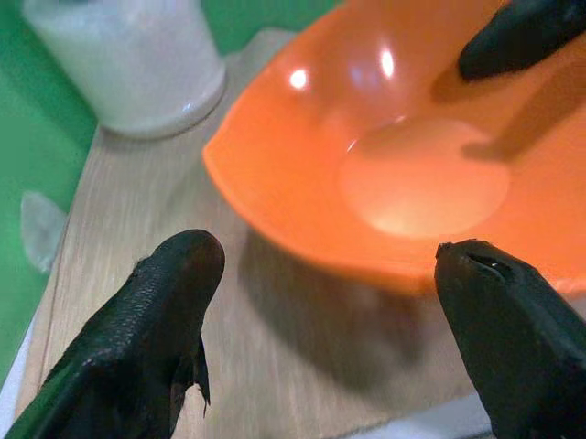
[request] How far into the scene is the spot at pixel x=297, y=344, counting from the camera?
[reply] roughly 16.9 cm
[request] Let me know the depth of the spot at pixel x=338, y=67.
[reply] roughly 22.9 cm
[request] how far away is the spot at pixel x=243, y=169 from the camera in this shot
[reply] roughly 18.3 cm
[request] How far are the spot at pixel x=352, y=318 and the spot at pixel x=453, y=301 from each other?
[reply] roughly 8.3 cm
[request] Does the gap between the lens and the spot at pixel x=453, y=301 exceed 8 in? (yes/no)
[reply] no
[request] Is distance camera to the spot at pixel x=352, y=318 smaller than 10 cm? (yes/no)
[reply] no
